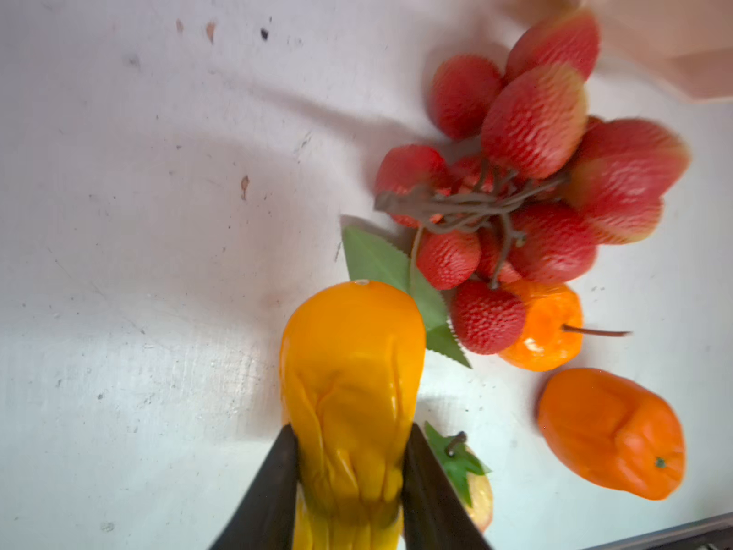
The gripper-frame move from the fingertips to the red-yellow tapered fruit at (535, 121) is 0.074 m to the right, 0.083 m up and 0.065 m forward.
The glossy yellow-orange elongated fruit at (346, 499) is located 0.018 m from the end effector's fingertips.
